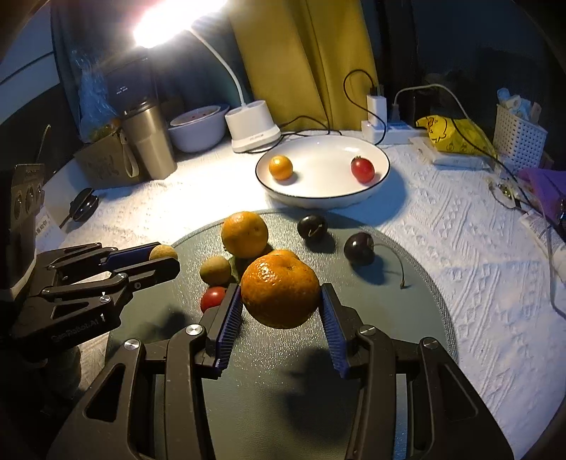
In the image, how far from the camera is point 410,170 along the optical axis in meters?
0.275

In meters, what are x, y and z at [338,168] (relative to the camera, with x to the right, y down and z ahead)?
(0.082, -0.091, 0.296)

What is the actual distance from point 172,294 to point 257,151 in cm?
30.4

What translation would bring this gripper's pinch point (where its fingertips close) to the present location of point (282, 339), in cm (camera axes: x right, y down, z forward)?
(0.0, 4.3, 1.8)

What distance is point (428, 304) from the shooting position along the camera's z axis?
0.453 feet

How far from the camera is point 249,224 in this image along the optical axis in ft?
0.614

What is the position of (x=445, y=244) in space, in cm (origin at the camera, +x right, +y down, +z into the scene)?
(16.7, 1.3, 17.6)

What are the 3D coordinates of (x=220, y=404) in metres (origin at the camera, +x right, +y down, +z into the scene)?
(-0.042, 0.122, 0.114)

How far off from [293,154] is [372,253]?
0.221m

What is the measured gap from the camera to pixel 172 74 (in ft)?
1.336

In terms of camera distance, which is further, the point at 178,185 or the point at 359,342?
the point at 178,185

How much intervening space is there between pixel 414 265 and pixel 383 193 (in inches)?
4.40

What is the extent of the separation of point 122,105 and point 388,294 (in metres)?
0.657

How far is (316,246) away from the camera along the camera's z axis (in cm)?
20.5

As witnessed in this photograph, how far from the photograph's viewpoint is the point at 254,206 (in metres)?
0.271

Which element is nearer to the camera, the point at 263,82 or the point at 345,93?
the point at 345,93

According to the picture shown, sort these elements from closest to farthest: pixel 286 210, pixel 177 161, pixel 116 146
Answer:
pixel 286 210 < pixel 116 146 < pixel 177 161

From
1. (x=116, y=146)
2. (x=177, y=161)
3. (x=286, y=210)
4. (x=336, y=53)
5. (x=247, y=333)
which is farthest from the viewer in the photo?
(x=177, y=161)

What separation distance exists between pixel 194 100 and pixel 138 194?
0.974ft

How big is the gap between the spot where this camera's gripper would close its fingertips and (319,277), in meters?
0.060

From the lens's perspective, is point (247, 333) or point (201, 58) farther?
point (201, 58)

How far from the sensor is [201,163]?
1.319 ft

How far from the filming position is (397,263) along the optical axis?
0.565ft

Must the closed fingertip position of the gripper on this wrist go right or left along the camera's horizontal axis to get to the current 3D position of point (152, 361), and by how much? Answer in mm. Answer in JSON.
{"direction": "left", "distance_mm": 49}

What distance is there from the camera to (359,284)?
0.549 feet

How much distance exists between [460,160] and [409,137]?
0.361 feet

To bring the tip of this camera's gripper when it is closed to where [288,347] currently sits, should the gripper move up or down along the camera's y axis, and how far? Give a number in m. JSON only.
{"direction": "down", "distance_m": 0.047}
